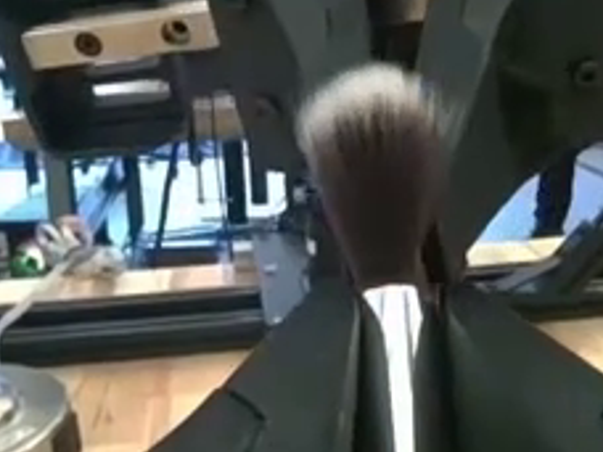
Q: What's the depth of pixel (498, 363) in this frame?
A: 8 centimetres.
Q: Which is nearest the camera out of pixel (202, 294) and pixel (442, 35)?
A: Pixel (442, 35).
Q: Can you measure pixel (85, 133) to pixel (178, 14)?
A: 5 centimetres.
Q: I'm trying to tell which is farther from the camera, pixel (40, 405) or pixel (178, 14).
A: Pixel (40, 405).
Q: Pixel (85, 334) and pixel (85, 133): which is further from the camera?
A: Pixel (85, 334).
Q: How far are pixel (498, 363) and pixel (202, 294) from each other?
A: 56 centimetres.
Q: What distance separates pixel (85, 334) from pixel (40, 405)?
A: 13 centimetres.
